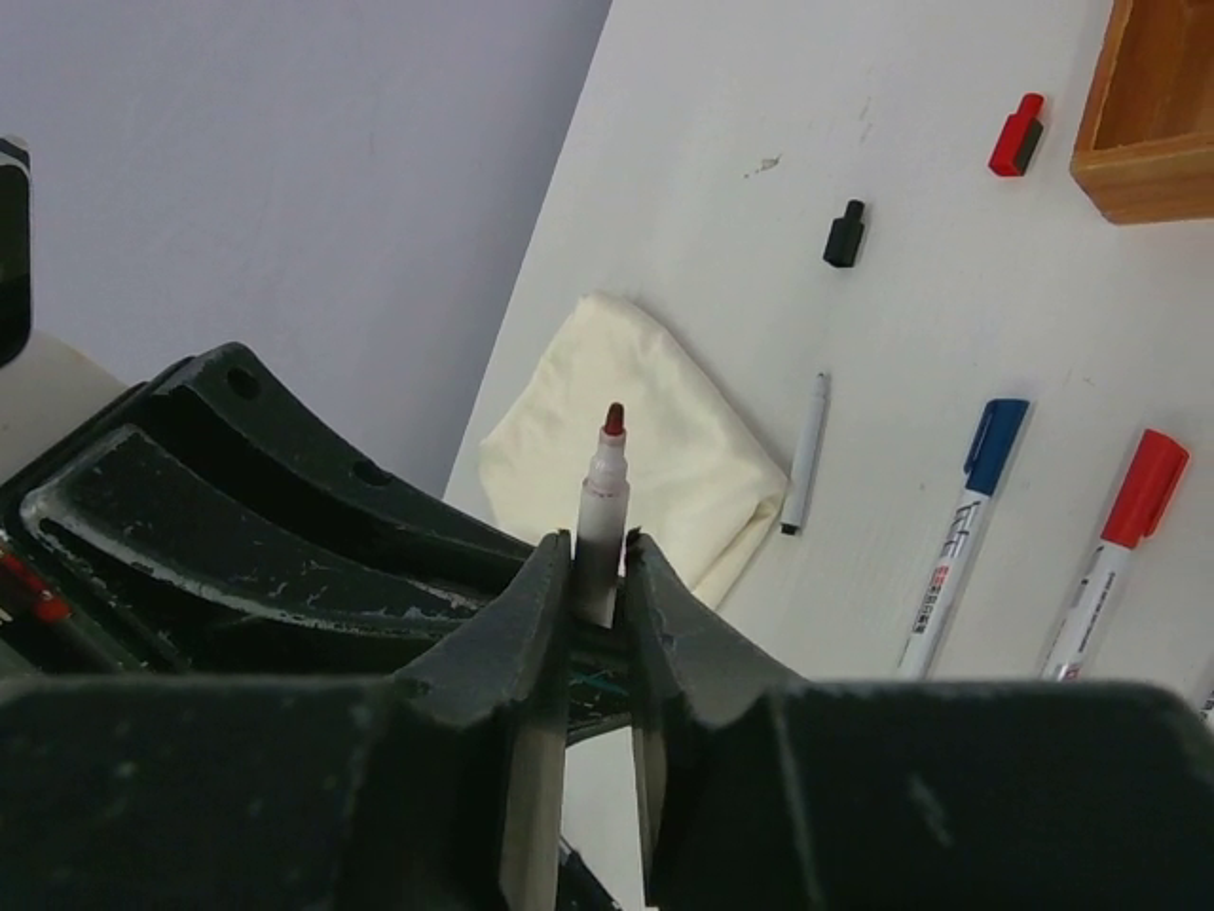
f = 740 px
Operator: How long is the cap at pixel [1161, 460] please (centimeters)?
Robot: 4.0 cm
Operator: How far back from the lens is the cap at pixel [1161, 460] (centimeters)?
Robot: 25.2 cm
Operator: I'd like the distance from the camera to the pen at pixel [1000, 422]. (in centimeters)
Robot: 29.7 cm
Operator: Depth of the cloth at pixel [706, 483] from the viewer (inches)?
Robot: 15.9 in
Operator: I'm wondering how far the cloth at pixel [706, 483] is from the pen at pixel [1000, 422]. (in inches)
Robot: 6.0 in
